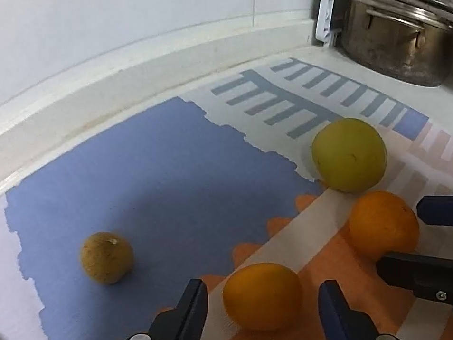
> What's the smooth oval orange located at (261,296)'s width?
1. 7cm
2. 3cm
2
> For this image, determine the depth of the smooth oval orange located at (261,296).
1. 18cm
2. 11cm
2
